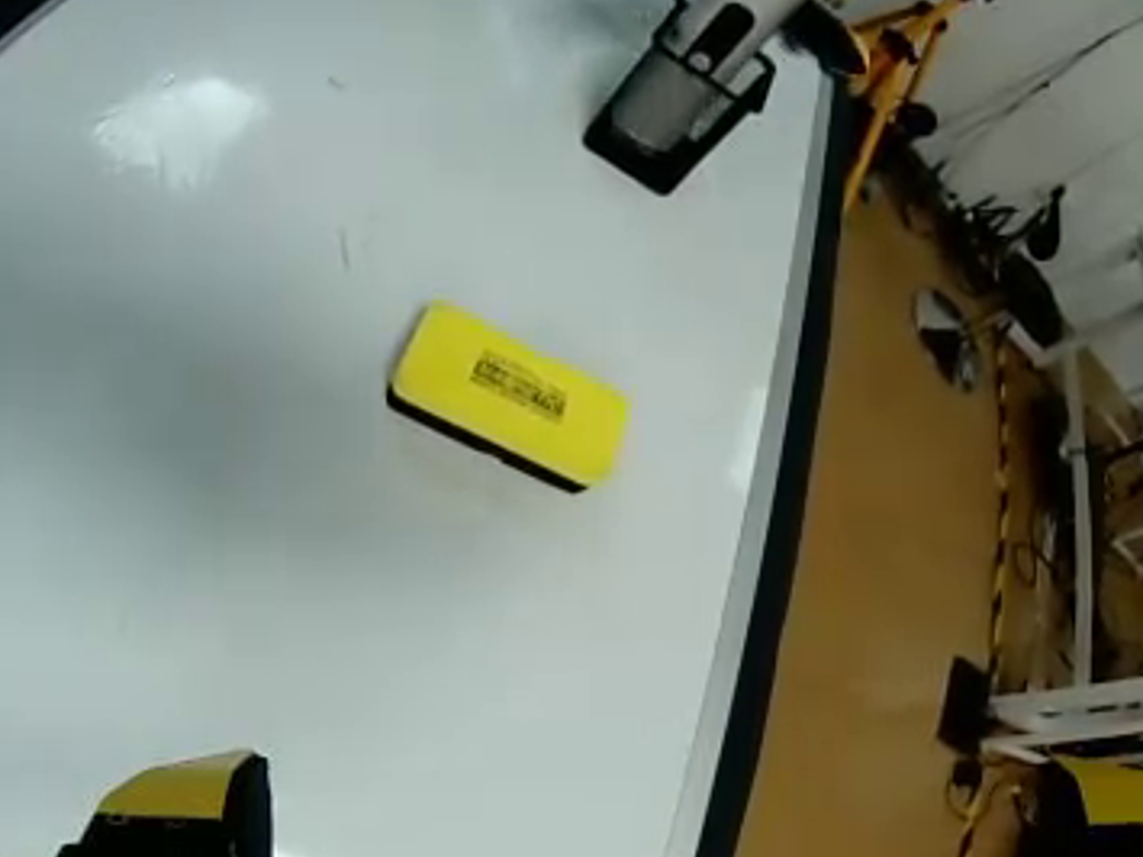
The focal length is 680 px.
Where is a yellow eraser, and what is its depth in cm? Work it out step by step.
Pixel: (468, 381)
Edges: (406, 348), (616, 454)
Size in the image = √((616 - 406)² + (454 - 348)²) = 235 px
True size ≈ 10.9 cm
Depth = focal length × true size / size in the image = 680 × 10.9 / 235 = 31.5 cm
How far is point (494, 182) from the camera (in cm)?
36.3
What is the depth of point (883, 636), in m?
1.548
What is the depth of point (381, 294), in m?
0.308
